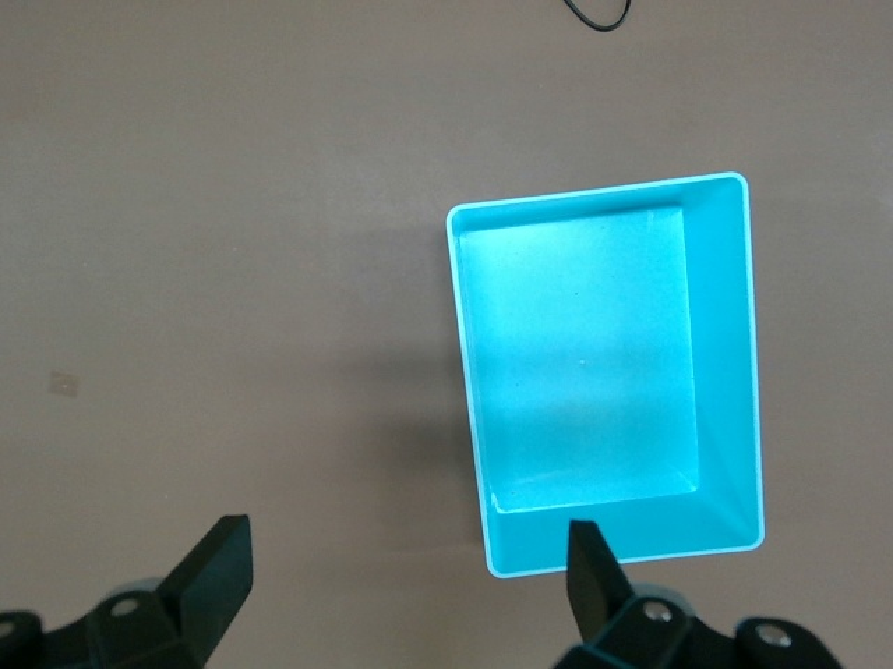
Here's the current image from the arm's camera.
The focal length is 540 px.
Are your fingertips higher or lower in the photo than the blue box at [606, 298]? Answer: Lower
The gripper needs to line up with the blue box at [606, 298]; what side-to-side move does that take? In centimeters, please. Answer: Right 17.0 cm
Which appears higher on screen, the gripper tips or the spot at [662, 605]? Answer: The gripper tips
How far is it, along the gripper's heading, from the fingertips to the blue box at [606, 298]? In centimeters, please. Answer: ~38.2 cm
